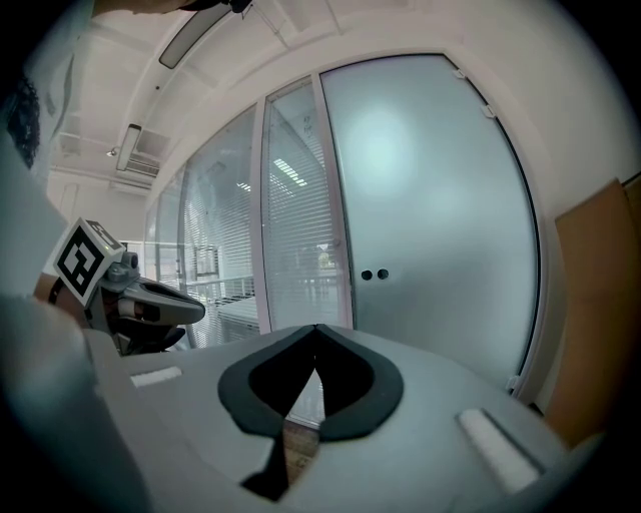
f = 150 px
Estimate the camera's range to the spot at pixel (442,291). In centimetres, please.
45.3 cm.
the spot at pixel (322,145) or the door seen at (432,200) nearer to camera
The door seen at (432,200).
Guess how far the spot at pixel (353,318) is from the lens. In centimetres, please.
56.2 cm.
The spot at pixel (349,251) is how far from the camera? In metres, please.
0.588 m.
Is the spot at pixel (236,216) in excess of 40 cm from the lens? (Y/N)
Y.
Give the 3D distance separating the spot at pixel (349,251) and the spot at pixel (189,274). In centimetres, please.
131.9 cm.
